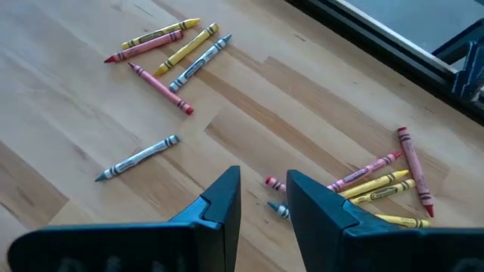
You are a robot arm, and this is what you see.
(1) In this wrist-cam shot, is the yellow crayon at (184, 51) on the left or the right side of the fingers? Tell me briefly.
Solution: From what I can see, left.
(2) Determine if the end effector, advanced 0.14 meters along its pointing direction, would still be short of the red crayon at (144, 74). (Y/N)
Solution: Y
(3) The blue crayon at (177, 84), relative to the gripper: left side or right side? Answer in a sentence.
Solution: Pretty sure it's left.
